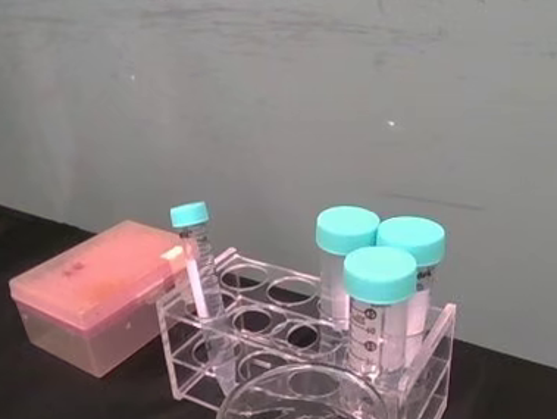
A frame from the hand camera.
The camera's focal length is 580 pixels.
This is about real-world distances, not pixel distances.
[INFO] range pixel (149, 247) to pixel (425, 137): 366 mm
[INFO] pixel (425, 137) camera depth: 670 mm
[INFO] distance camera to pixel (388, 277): 260 mm
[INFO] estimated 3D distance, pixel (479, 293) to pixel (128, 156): 586 mm
